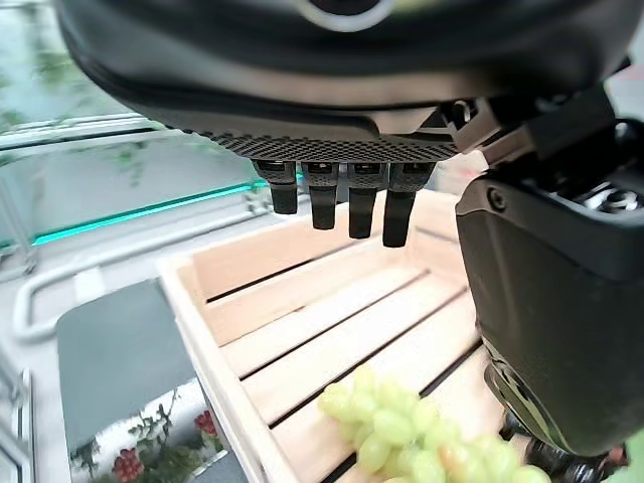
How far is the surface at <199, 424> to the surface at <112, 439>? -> 7.9 cm.
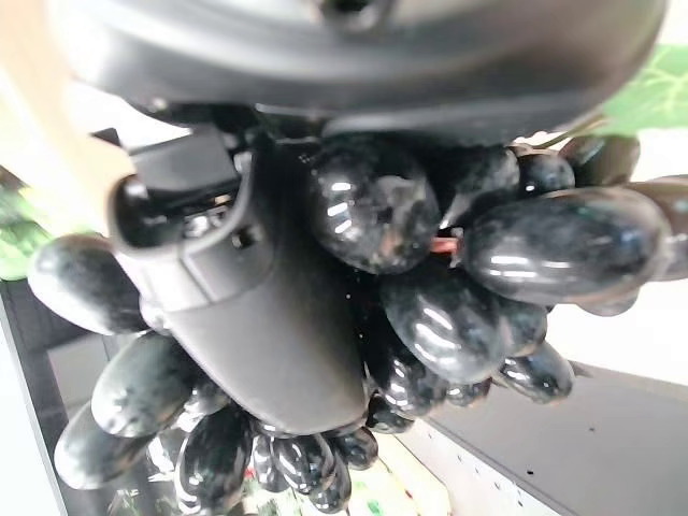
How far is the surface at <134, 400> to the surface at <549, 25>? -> 10.8 cm.
